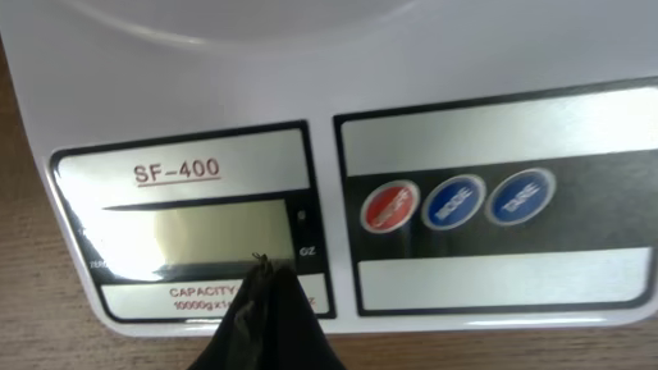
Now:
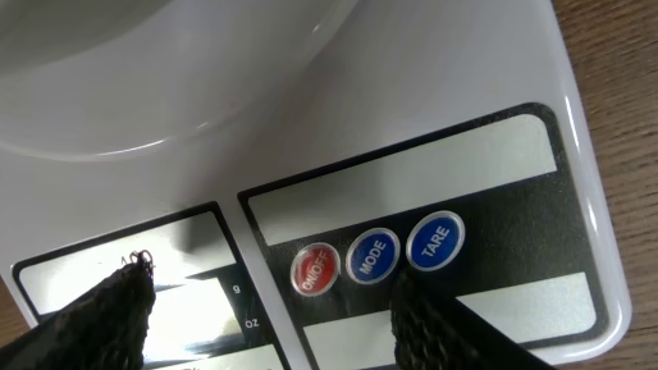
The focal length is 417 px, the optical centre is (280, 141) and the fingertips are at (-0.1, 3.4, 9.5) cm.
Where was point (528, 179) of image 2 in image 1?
[633, 152]
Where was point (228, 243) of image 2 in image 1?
[307, 167]
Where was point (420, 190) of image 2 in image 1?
[523, 144]
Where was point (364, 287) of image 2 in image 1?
[434, 232]
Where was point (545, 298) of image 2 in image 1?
[605, 266]
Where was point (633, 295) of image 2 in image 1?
out of view
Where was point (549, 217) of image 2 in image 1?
[640, 192]
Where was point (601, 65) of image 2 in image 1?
out of view
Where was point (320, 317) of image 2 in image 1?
[379, 255]
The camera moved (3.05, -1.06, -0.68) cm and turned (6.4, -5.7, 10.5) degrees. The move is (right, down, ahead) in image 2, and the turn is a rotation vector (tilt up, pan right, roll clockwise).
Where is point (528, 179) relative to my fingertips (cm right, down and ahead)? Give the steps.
Same point in image 1: (633, 152)
Lens distortion: small
Without the rotation = (633, 152) rotated by (-6.4, 5.7, -10.5) degrees = (711, 127)
Parallax in x = 711 - 528 = 183 px
Pixels from centre = 711 - 280 = 431 px
Depth = (focal length × move right - pixels from centre × move ahead) / parallax = (417 × 3.05 - 431 × (-0.68)) / 183 = (1271.85 - (-293.08)) / 183 = 1564.93 / 183 = 8.6 cm
Right of the camera = (x - centre x) × depth / focal length = (528 - 280) × 8.6 / 417 = 5.1 cm
Down from the camera = (y - centre y) × depth / focal length = (179 - 141) × 8.6 / 417 = 0.8 cm
Offset = (right, down, depth) - fingertips = (5.1, 0.8, 8.6) - (-0.1, 3.4, 9.5) = (5.2, -2.6, -0.9) cm
Between the fingers? no
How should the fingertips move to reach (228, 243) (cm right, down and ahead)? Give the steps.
Same point in image 1: (307, 167)
Lens distortion: small
Without the rotation = (307, 167) rotated by (-6.4, 5.7, -10.5) degrees = (358, 205)
Parallax in x = 358 - 228 = 130 px
Pixels from centre = 358 - 280 = 78 px
Depth = (focal length × move right - pixels from centre × move ahead) / parallax = (417 × 3.05 - 78 × (-0.68)) / 130 = (1271.85 - (-53.04)) / 130 = 1324.89 / 130 = 10.2 cm
Right of the camera = (x - centre x) × depth / focal length = (228 - 280) × 10.2 / 417 = -1.3 cm
Down from the camera = (y - centre y) × depth / focal length = (243 - 141) × 10.2 / 417 = 2.5 cm
Offset = (right, down, depth) - fingertips = (-1.3, 2.5, 10.2) - (-0.1, 3.4, 9.5) = (-1.2, -0.9, 0.7) cm
Between the fingers? maybe
